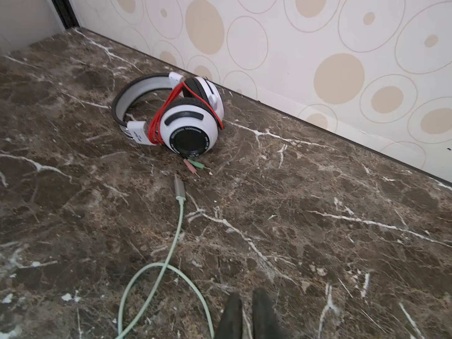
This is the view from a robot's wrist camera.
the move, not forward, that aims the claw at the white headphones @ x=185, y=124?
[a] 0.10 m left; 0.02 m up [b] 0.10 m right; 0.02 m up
a
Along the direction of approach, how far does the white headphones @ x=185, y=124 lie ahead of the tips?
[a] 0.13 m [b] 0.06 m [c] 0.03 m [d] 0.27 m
d
